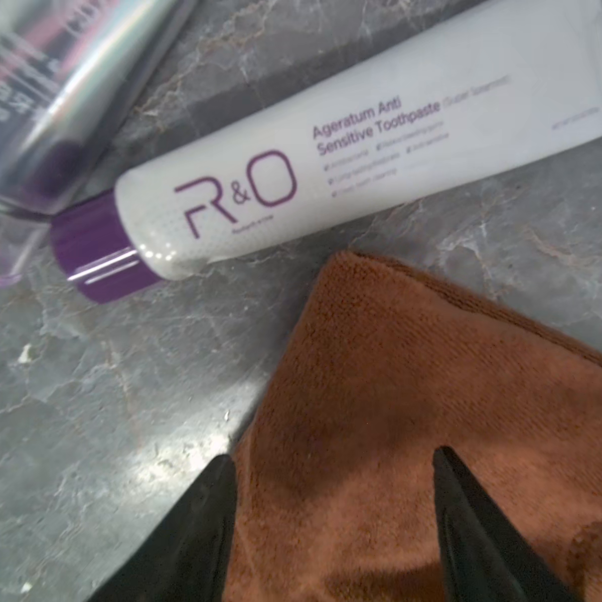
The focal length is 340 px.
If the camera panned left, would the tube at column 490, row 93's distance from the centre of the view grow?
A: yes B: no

A

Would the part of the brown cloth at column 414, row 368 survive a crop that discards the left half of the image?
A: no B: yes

B

